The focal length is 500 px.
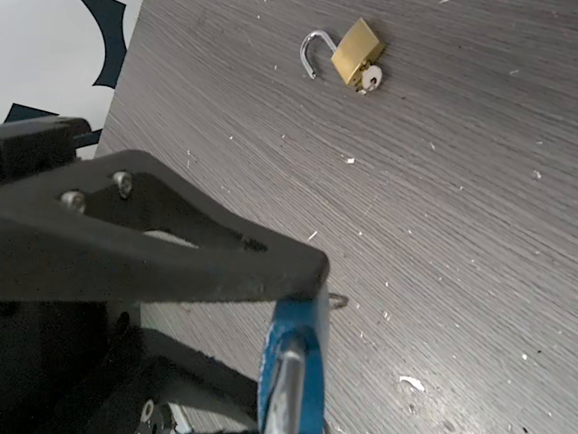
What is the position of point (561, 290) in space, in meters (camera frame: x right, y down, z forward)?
(0.128, 0.031, 0.244)

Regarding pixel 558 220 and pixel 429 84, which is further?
pixel 429 84

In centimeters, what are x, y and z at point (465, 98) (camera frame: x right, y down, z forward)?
(9.9, -6.4, 28.5)

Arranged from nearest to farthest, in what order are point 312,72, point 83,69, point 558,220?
point 558,220
point 312,72
point 83,69

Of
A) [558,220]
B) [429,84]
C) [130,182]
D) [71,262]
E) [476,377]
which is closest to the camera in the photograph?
[71,262]

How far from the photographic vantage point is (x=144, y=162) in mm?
150

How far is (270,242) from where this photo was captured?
0.424 feet

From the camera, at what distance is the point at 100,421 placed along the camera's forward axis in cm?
14.1

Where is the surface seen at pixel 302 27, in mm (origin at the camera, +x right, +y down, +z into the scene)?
(9, -142, 389)

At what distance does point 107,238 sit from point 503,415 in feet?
0.740

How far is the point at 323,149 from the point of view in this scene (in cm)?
36.2

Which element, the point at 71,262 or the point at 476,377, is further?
the point at 476,377

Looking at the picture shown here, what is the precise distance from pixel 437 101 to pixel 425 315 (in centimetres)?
11.7

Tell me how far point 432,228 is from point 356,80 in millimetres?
110

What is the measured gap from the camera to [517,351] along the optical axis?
0.256 metres

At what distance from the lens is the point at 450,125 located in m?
0.291

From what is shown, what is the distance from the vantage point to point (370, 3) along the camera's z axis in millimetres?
341

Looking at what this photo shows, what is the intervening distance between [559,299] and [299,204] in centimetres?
18.3

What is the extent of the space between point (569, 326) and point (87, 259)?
0.725 feet

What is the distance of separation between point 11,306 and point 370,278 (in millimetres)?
232

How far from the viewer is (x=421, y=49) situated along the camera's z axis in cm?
30.9

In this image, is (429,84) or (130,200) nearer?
(130,200)

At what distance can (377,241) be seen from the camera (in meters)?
0.321
